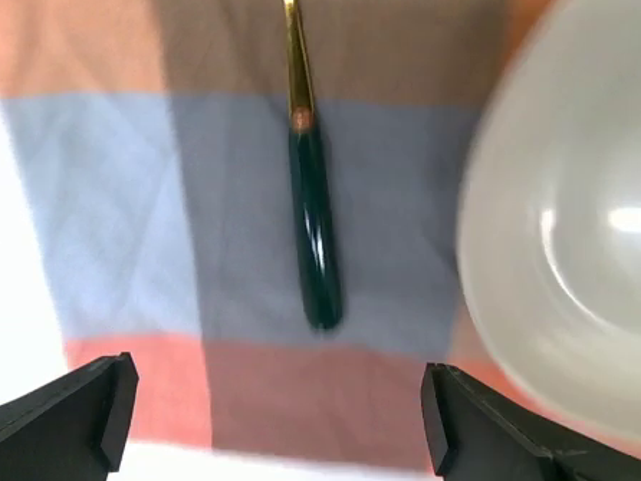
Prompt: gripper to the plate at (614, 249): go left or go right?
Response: It's right for the plate at (614, 249).

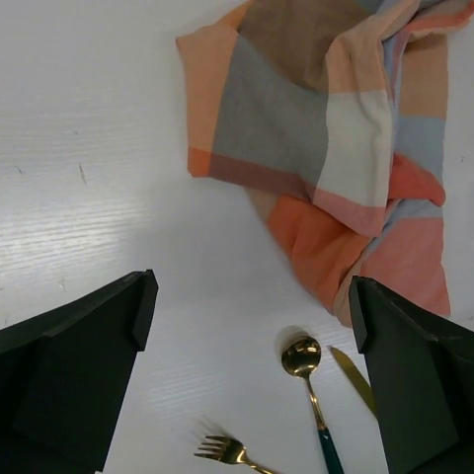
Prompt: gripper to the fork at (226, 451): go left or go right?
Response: It's left for the fork at (226, 451).

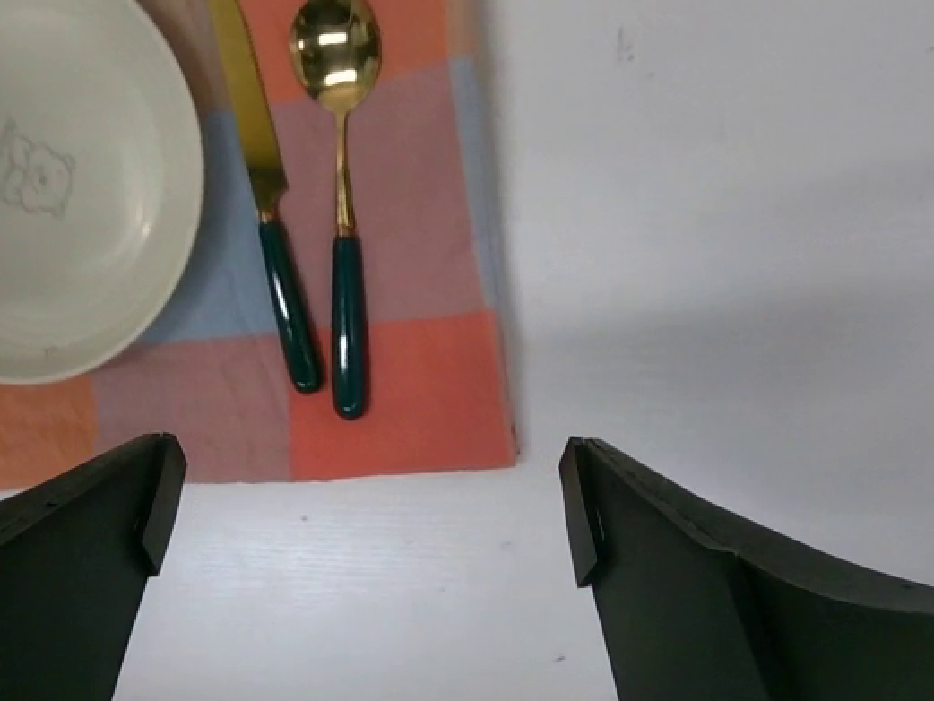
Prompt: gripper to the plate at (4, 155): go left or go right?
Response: It's left for the plate at (4, 155).

